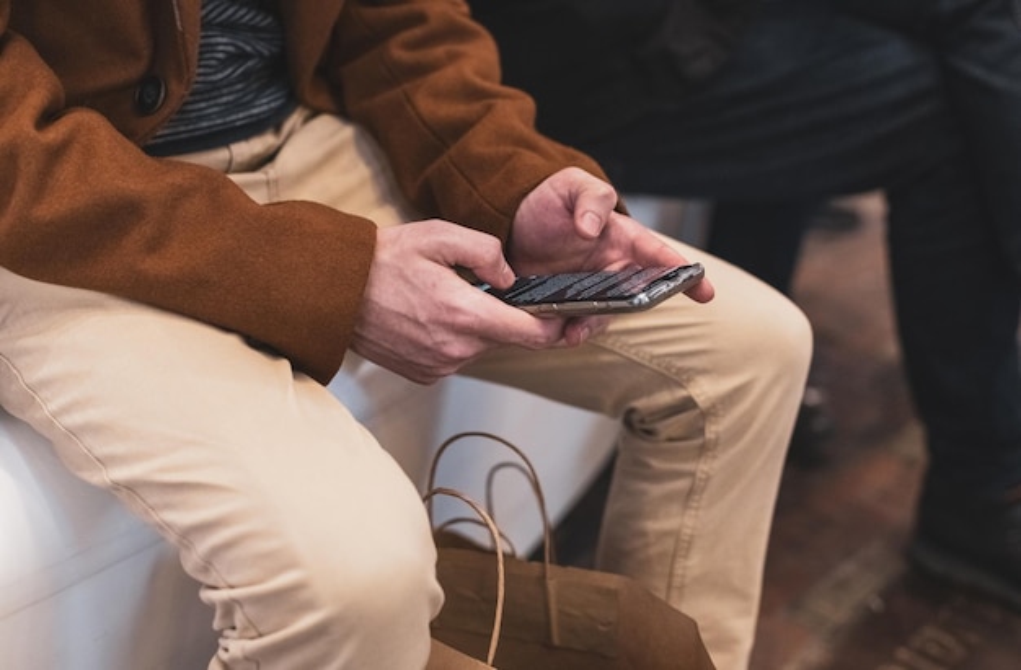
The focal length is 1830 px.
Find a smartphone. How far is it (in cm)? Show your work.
Location: (597, 290)
Edges: (480, 287), (700, 279)
Apparent size = √((700 − 480)² + (287 − 279)²) = 220 px
True size ≈ 14.0 cm
Distance = focal length × true size / apparent size = 1830 × 14.0 / 220 = 116.5 cm
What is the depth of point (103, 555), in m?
1.18
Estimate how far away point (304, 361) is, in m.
1.16
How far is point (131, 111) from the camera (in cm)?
121.1
